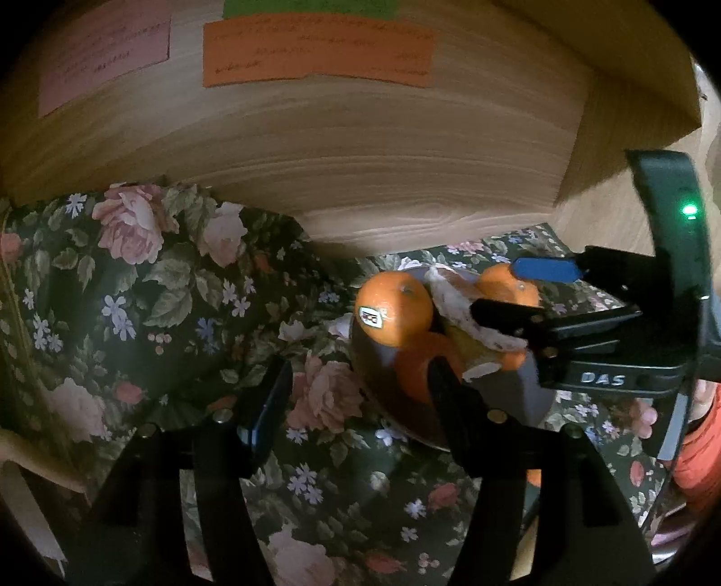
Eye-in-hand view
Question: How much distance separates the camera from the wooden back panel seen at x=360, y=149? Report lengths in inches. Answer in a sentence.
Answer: It's 9.6 inches away.

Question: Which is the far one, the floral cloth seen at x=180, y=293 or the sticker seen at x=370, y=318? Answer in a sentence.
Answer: The sticker lies farther out.

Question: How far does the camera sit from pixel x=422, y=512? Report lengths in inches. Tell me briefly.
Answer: Estimated at 5.3 inches.

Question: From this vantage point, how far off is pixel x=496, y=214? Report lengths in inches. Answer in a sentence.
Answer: It's about 14.6 inches away.

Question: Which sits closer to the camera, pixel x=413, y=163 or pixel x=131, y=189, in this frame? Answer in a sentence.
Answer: Pixel x=131, y=189 sits closer.

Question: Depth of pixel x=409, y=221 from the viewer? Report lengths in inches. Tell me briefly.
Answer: Roughly 12.7 inches.

